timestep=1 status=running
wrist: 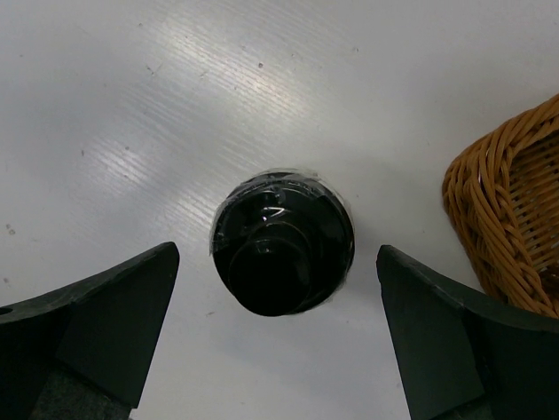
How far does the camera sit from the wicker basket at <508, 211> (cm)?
16.9
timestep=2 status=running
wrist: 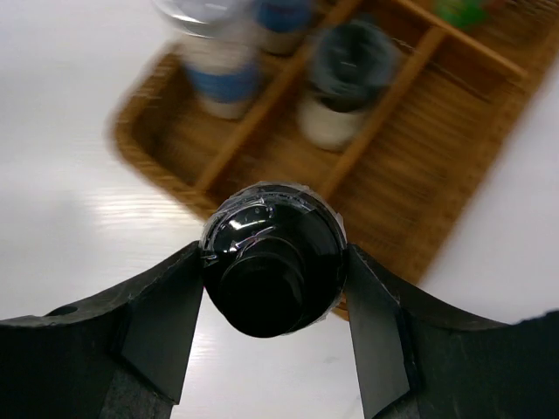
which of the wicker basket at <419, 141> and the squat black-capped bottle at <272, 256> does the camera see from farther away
wicker basket
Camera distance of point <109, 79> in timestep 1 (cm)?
24.0
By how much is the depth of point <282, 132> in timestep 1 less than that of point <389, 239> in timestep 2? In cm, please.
10.0
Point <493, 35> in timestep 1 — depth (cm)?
21.3
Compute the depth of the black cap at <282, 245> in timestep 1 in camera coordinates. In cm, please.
11.9
